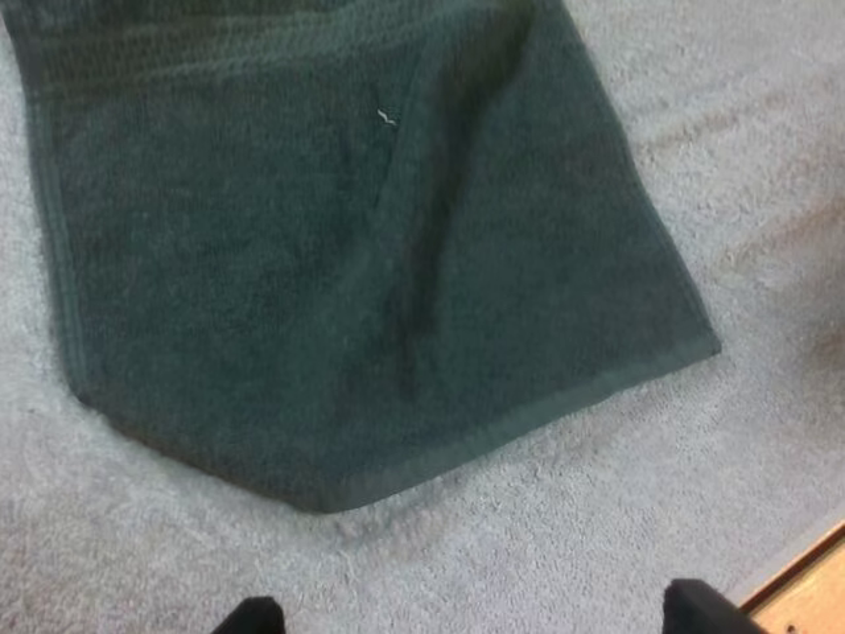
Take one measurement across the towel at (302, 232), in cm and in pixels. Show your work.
True size ~ 24.5 cm
Endpoints: (50, 276), (637, 174)
Size in the image = sqrt((637 - 50)**2 + (276 - 174)**2) = 596 px
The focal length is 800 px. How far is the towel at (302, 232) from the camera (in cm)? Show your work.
Depth = focal length * true size / size in the image = 800 * 24.5 / 596 = 32.9 cm
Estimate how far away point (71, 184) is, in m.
0.298
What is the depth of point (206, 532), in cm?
28.5
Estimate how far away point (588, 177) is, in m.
0.357
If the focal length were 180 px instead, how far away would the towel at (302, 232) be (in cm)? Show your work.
Depth = focal length * true size / size in the image = 180 * 24.5 / 596 = 7.4 cm
